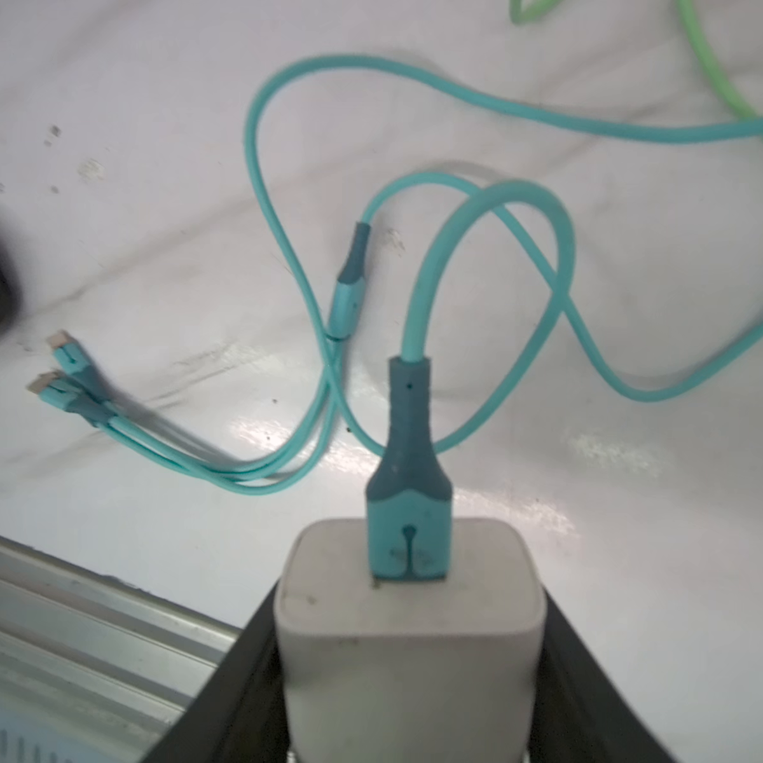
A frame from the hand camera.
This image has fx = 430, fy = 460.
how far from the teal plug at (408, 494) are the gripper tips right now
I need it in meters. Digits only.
0.05
